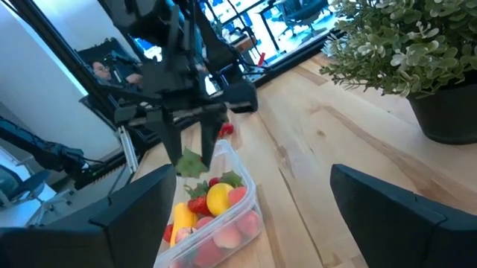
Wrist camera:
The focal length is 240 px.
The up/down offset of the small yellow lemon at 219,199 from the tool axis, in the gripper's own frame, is 13.6 cm down.
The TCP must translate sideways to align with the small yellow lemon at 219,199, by 3.5 cm to the left.
